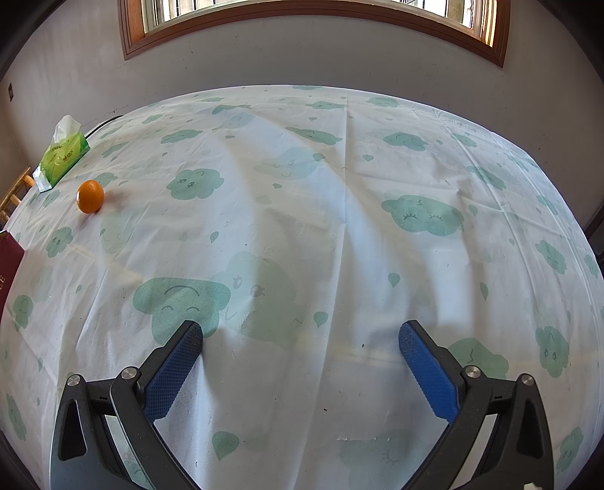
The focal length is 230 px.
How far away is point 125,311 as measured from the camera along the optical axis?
0.11 m

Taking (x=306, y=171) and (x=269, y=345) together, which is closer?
(x=269, y=345)

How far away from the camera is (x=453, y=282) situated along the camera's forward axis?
0.12m

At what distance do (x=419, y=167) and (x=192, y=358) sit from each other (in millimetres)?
249

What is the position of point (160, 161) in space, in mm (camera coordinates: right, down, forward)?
(-164, -110, 219)

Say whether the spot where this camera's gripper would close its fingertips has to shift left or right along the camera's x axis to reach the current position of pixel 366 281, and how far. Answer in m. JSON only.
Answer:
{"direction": "right", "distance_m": 0.036}

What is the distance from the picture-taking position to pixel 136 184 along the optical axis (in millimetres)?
194

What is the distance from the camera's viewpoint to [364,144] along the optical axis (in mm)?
229

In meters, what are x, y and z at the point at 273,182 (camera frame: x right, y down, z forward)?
(-0.022, -0.059, 0.180)

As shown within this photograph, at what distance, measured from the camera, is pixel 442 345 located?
0.10 meters

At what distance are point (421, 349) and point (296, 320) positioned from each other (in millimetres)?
62

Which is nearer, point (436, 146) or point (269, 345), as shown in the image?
point (269, 345)

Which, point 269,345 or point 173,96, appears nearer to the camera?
point 269,345

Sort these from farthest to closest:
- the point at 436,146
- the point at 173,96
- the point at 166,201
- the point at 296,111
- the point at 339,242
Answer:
the point at 173,96, the point at 296,111, the point at 436,146, the point at 166,201, the point at 339,242

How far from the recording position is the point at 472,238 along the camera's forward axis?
0.484ft

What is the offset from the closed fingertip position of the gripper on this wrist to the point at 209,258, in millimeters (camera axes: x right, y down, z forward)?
(-58, -35, 9)

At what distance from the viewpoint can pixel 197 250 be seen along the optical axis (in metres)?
0.14

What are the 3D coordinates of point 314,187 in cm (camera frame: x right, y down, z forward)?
(1.1, -5.3, 17.4)

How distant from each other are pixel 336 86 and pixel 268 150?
667 millimetres

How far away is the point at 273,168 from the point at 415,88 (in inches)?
30.29

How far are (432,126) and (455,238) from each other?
10.66 inches

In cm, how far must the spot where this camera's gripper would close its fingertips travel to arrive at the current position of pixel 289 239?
5.0

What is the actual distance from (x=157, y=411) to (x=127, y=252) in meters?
0.13

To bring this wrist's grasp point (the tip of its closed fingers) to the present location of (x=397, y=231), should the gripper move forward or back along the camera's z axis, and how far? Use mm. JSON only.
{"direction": "forward", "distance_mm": 21}

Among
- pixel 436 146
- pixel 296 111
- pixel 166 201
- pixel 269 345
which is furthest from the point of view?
pixel 296 111

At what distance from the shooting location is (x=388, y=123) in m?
0.28

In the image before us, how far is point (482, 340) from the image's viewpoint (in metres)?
0.10
